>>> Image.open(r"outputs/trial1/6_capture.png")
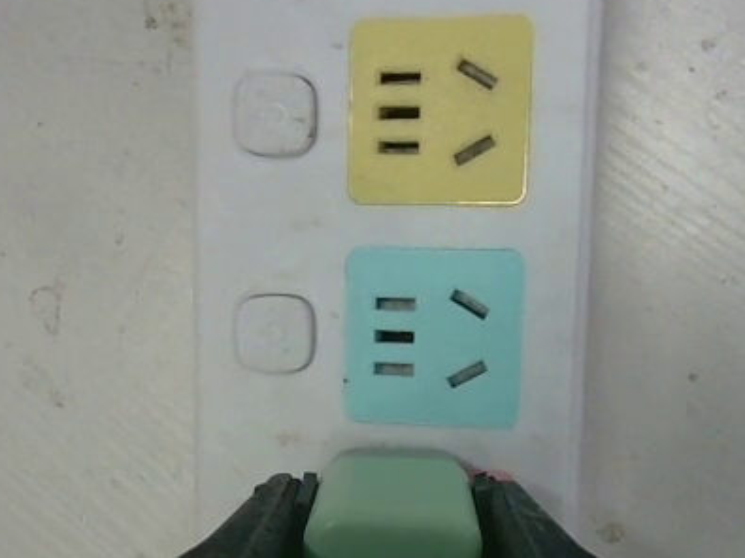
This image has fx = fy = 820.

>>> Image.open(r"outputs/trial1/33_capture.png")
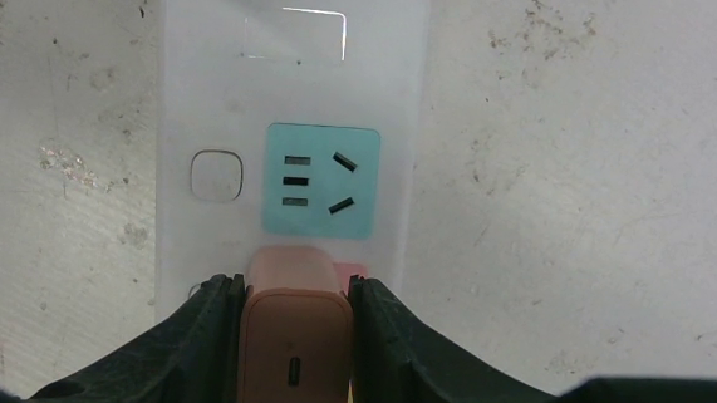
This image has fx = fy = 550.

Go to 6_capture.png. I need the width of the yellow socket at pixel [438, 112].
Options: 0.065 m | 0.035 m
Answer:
0.035 m
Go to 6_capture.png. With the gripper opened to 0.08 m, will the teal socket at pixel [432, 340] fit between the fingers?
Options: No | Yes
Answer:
Yes
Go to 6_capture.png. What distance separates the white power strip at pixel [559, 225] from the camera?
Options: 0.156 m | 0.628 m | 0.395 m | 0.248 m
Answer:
0.156 m
